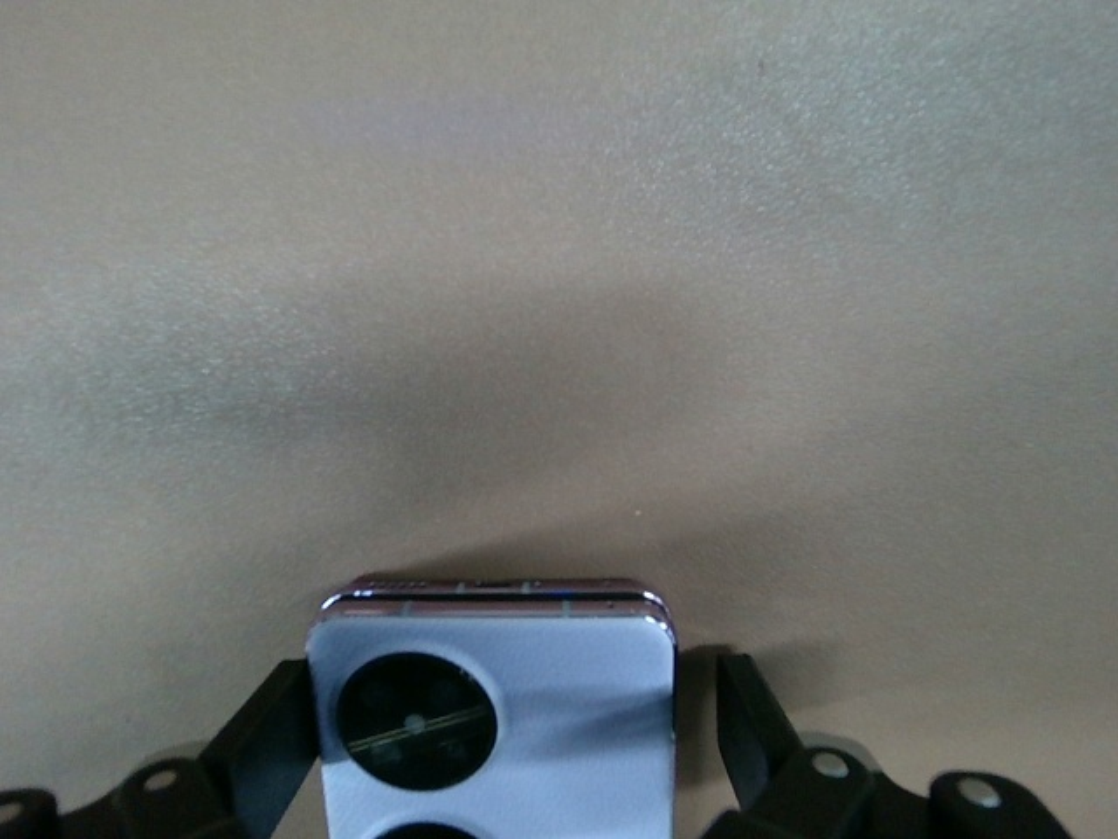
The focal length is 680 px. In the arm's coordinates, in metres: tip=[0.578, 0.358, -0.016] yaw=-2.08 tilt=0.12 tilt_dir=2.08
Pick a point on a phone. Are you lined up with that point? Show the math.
Phone: at (491, 708)
Where the gripper would land: (518, 668)
Gap right in the image: about -0.001 m
Gap up in the image: about 0.011 m, ignoring height (the point only appears below the landing spot because of the viewpoint)
Image right, in the arm's axes = (cos(yaw), sin(yaw)) = (cos(-2.08), sin(-2.08)) = (-0.487, -0.873)
Image up, in the arm's axes = (-sin(yaw), cos(yaw)) = (0.873, -0.487)
Move = gap right * image right + gap up * image up = -0.001 * (-0.487, -0.873) + 0.011 * (0.873, -0.487) = (0.010, -0.004) m
Target = tip + move = (0.578, 0.358) + (0.010, -0.004) = (0.588, 0.354) m
Length of the move = sqrt(0.010^2 + (-0.004)^2) = 0.011 m
Lined up (within 0.02 m)? 0.011 < 0.02, so yes
